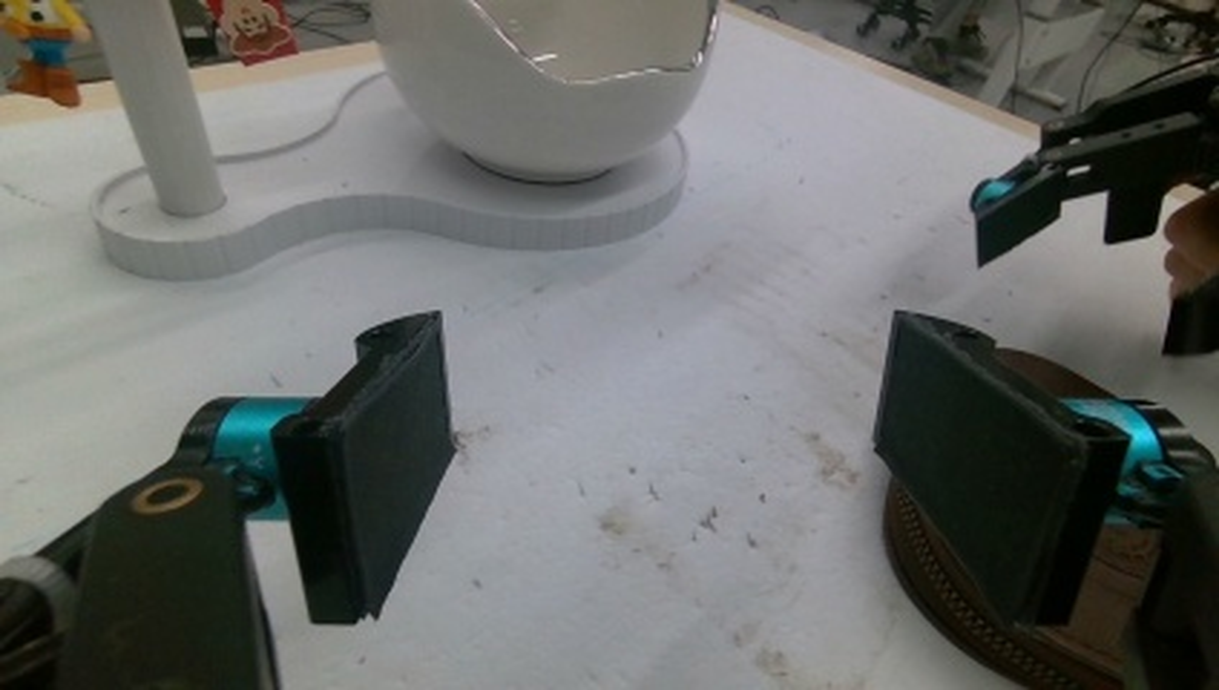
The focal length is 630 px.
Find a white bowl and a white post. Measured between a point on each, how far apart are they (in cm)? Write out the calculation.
White bowl: at (553, 84), depth ≈ 21.1 cm
White post: at (159, 93), depth ≈ 18.8 cm
Offset in the image plane ≈ 11.9 cm
Depth offset = 21.1 - 18.8 = 2.3 cm
Distance = √(offset in the image plane² + depth offset²) = √(11.9² + 2.3²) = 12.1 cm
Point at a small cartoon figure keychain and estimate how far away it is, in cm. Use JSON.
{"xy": [38, 79], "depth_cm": 14.8}
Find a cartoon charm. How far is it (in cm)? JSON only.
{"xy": [260, 35], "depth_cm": 17.8}
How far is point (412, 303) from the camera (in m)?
0.220
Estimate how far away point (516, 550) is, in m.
0.160
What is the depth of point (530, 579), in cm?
15.5
